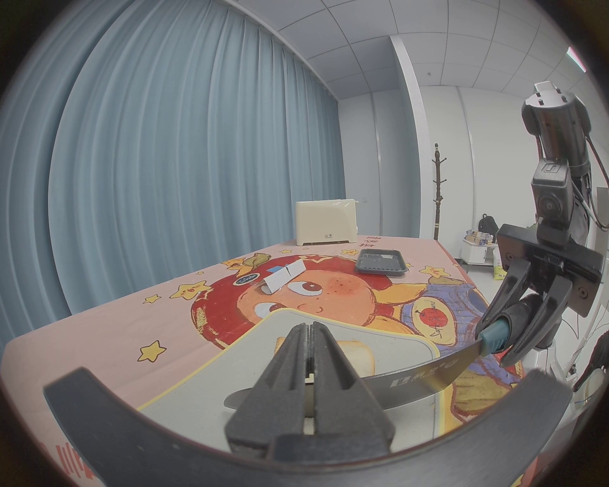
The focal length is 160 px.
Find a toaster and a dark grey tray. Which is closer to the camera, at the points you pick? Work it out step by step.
Toaster: pixel (326, 220), depth ≈ 56.1 cm
Dark grey tray: pixel (373, 261), depth ≈ 36.0 cm
Depths: 36.0 < 56.1
Closer to the camera: dark grey tray
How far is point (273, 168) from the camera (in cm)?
125.7
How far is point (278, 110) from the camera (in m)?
1.221
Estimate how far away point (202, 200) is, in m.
0.792
